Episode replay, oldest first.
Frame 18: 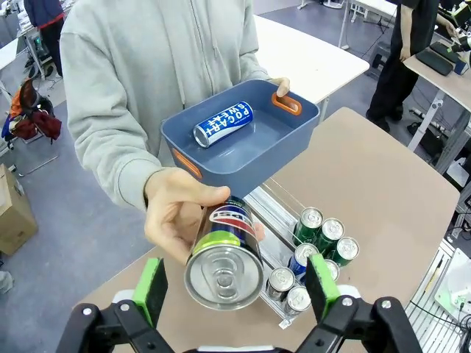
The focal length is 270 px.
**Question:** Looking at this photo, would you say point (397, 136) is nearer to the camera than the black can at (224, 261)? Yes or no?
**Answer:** no

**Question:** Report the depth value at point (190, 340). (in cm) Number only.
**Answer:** 53.6

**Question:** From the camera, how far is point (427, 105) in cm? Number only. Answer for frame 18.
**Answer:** 247.4

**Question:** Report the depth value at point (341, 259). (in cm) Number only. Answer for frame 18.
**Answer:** 51.2

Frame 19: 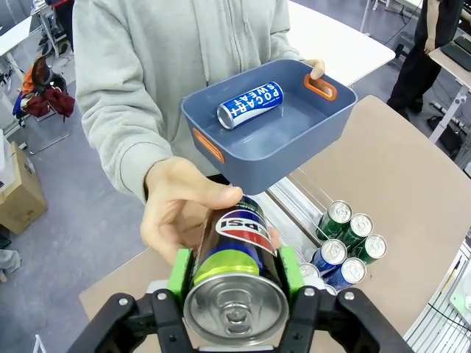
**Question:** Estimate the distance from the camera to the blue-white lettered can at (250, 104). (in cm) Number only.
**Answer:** 48.1

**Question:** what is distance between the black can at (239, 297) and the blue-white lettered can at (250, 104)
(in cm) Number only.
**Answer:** 42.1

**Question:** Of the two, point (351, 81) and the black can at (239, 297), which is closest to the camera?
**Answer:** black can at (239, 297)

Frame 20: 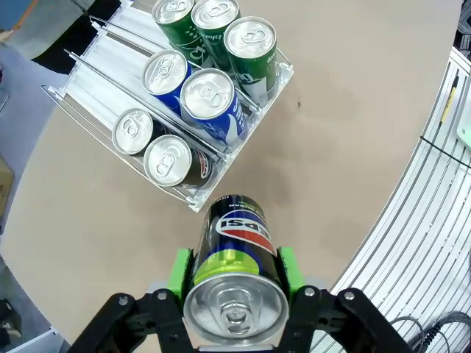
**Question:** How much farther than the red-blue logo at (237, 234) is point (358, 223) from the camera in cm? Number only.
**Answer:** 20.9

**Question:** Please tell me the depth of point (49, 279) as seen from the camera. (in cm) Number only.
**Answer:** 41.2

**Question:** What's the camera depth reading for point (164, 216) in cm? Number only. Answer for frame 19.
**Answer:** 24.5

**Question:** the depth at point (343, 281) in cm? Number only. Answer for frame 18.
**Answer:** 60.6

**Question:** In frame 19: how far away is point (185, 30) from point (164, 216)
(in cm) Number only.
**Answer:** 34.5

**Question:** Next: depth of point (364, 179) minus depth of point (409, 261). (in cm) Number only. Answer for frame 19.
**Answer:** 13.4

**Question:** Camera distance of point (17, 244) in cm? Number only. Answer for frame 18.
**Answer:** 147.3

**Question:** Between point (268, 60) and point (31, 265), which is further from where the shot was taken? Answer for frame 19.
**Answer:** point (31, 265)

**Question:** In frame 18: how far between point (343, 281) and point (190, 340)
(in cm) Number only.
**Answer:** 40.3

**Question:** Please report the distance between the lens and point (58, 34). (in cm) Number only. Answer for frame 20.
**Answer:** 42.0

